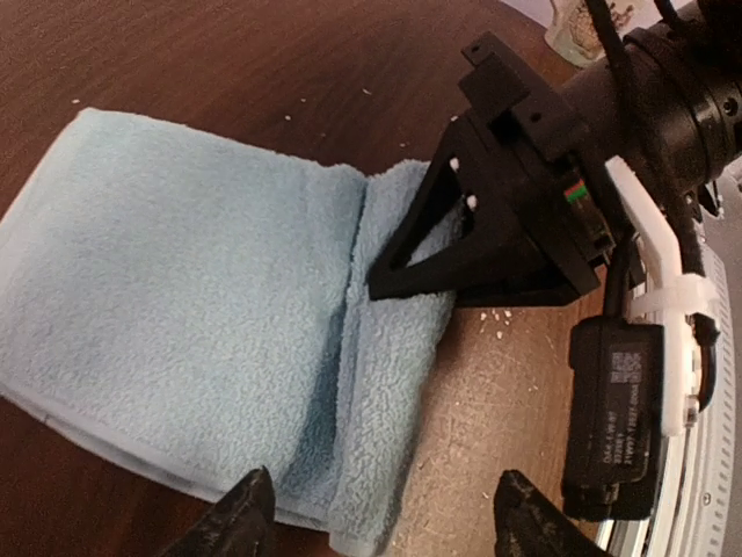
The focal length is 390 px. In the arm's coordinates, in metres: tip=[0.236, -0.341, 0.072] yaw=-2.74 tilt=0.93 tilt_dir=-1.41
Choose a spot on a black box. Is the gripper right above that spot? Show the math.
Black box: pixel (620, 406)
Going straight down, the gripper lands at: (354, 487)
Gap right in the image ≈ 0.045 m
Gap up in the image ≈ 0.016 m
Image right, in the arm's axes = (cos(yaw), sin(yaw)) = (cos(-2.74), sin(-2.74)) = (-0.920, -0.391)
Image up, in the arm's axes = (-sin(yaw), cos(yaw)) = (0.391, -0.920)
Move = gap right × image right + gap up × image up = 0.045 × (-0.920, -0.391) + 0.016 × (0.391, -0.920) = (-0.035, -0.032) m
Target = tip + move = (0.236, -0.341) + (-0.035, -0.032) = (0.201, -0.373) m
Distance to move = √((-0.035)² + (-0.032)²) = 0.047 m
Lined up (within 0.02 m)? 0.047 ≥ 0.02, so no
